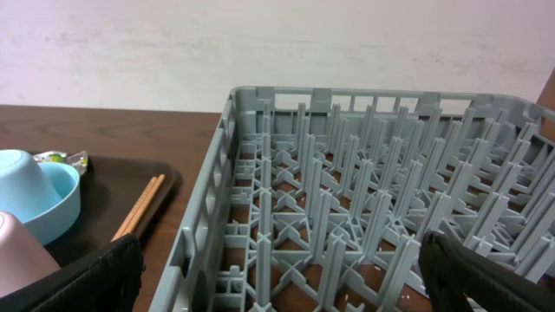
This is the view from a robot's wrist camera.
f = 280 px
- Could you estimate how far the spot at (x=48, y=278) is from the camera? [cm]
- Depth: 6.4 cm.
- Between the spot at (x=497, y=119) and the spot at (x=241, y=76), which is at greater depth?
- That's the spot at (x=241, y=76).
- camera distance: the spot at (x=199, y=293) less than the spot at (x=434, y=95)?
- Yep.
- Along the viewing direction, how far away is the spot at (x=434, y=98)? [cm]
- That's 45.8 cm.
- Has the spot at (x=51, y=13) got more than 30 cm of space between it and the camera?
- Yep.
